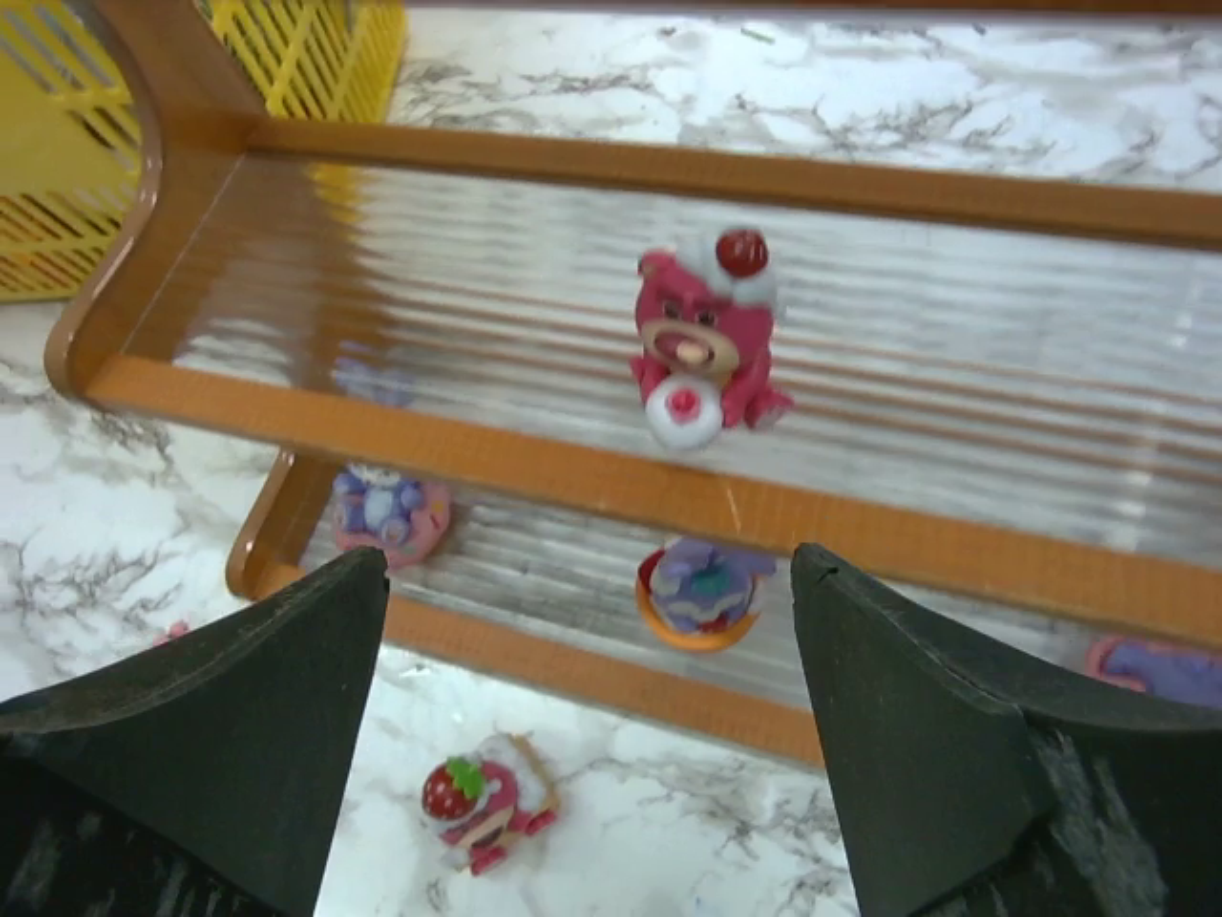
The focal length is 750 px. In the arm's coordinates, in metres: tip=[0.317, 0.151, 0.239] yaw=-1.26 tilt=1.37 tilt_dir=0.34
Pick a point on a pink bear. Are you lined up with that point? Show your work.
Pink bear: at (707, 304)
Going straight down, the gripper lands at: (677, 722)
Gap right in the image ≈ 0.028 m
Gap up in the image ≈ 0.067 m
Image right, in the arm's axes = (cos(yaw), sin(yaw)) = (cos(-1.26), sin(-1.26)) = (0.306, -0.952)
Image up, in the arm's axes = (-sin(yaw), cos(yaw)) = (0.952, 0.306)
Move = gap right × image right + gap up × image up = 0.028 × (0.306, -0.952) + 0.067 × (0.952, 0.306) = (0.072, -0.006) m
Target = tip + move = (0.317, 0.151) + (0.072, -0.006) = (0.389, 0.145) m
Distance to move = √(0.072² + (-0.006)²) = 0.072 m
Lined up (within 0.02 m)? 0.072 ≥ 0.02, so no
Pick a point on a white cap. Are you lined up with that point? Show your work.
White cap: at (707, 256)
Going straight down, the gripper lands at: (677, 722)
Gap right in the image ≈ 0.030 m
Gap up in the image ≈ 0.076 m
Image right, in the arm's axes = (cos(yaw), sin(yaw)) = (cos(-1.26), sin(-1.26)) = (0.306, -0.952)
Image up, in the arm's axes = (-sin(yaw), cos(yaw)) = (0.952, 0.306)
Move = gap right × image right + gap up × image up = 0.030 × (0.306, -0.952) + 0.076 × (0.952, 0.306) = (0.082, -0.005) m
Target = tip + move = (0.317, 0.151) + (0.082, -0.005) = (0.399, 0.146) m
Distance to move = √(0.082² + (-0.005)²) = 0.082 m
Lined up (within 0.02 m)? 0.082 ≥ 0.02, so no
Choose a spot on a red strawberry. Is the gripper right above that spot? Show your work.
Red strawberry: at (451, 791)
Going straight down, the gripper lands at: (677, 722)
Gap right in the image ≈ -0.082 m
Gap up in the image ≈ -0.029 m
Image right, in the arm's axes = (cos(yaw), sin(yaw)) = (cos(-1.26), sin(-1.26)) = (0.306, -0.952)
Image up, in the arm's axes = (-sin(yaw), cos(yaw)) = (0.952, 0.306)
Move = gap right × image right + gap up × image up = -0.082 × (0.306, -0.952) + (-0.029) × (0.952, 0.306) = (-0.053, 0.069) m
Target = tip + move = (0.317, 0.151) + (-0.053, 0.069) = (0.264, 0.220) m
Distance to move = √((-0.053)² + 0.069²) = 0.087 m
Lined up (within 0.02 m)? 0.087 ≥ 0.02, so no
